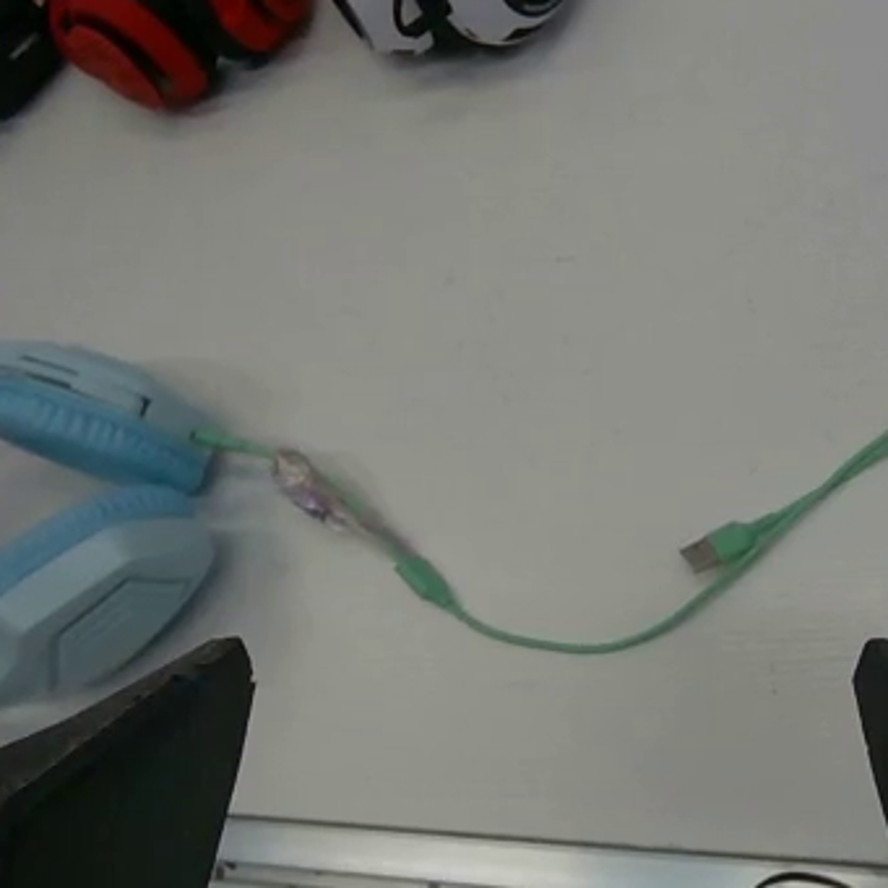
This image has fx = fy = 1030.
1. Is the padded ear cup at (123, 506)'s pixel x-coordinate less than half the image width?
yes
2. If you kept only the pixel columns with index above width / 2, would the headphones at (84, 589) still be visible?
no
